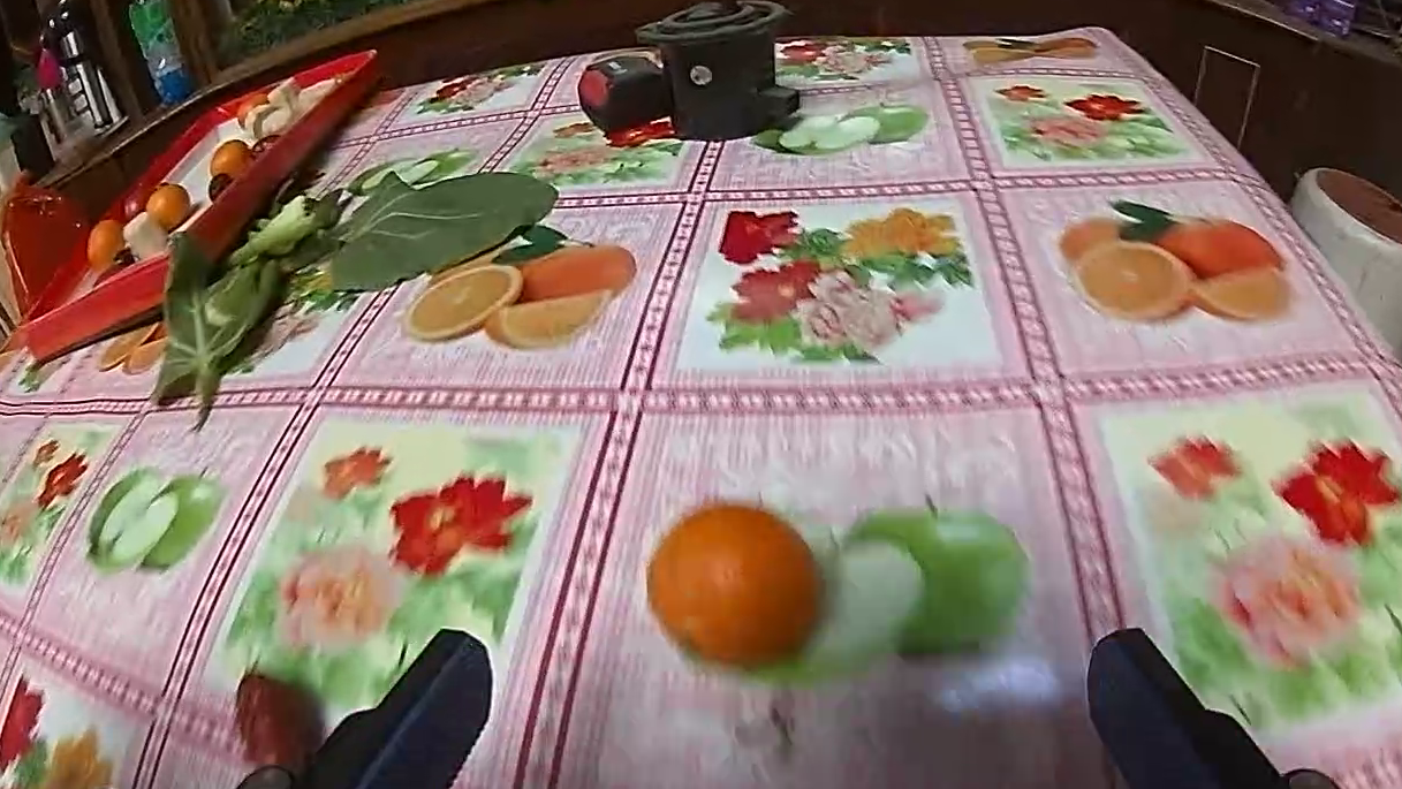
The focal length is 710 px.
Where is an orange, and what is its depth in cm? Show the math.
Position in the image: (734, 583)
Edge pixels: (662, 540), (810, 632)
Size in pixels = √((810 − 662)² + (632 − 540)²) = 174 px
Real size ≈ 3.5 cm
Depth = focal length × real size / size in pixels = 710 × 3.5 / 174 = 14.3 cm
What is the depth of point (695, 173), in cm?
30.4
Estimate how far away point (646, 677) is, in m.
0.15
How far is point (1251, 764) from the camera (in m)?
0.07
